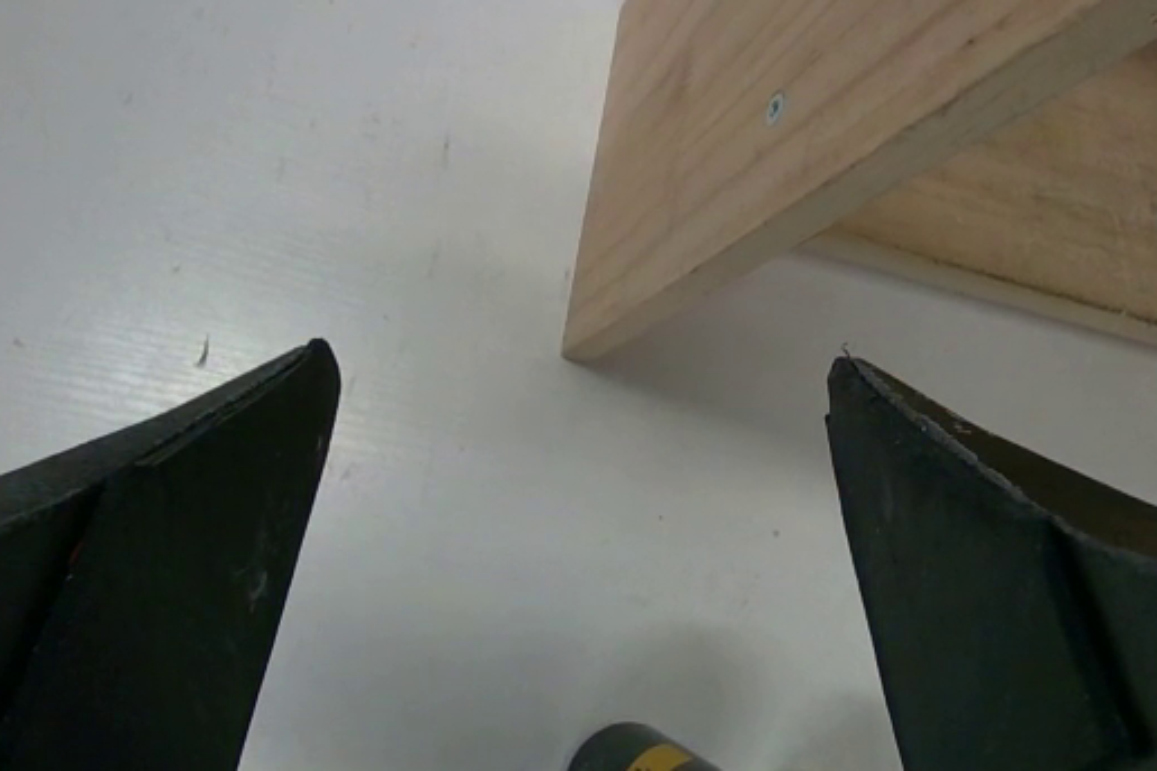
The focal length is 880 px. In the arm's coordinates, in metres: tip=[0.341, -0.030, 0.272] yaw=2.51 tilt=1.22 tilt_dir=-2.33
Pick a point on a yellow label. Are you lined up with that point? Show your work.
Yellow label: pixel (664, 758)
Spot straight below the gripper: (407, 485)
Offset right in the image ≈ 0.096 m
Offset up in the image ≈ -0.101 m
Image right, in the arm's axes = (cos(yaw), sin(yaw)) = (cos(2.51), sin(2.51)) = (-0.807, 0.590)
Image up, in the arm's axes = (-sin(yaw), cos(yaw)) = (-0.590, -0.807)
Move = offset right * image right + offset up * image up = 0.096 * (-0.807, 0.590) + (-0.101) * (-0.590, -0.807) = (-0.018, 0.138) m
Target = tip + move = (0.341, -0.030) + (-0.018, 0.138) = (0.323, 0.108) m
Length of the move = sqrt((-0.018)^2 + 0.138^2) = 0.139 m
Lined up (within 0.02 m)? 0.139 >= 0.02, so no
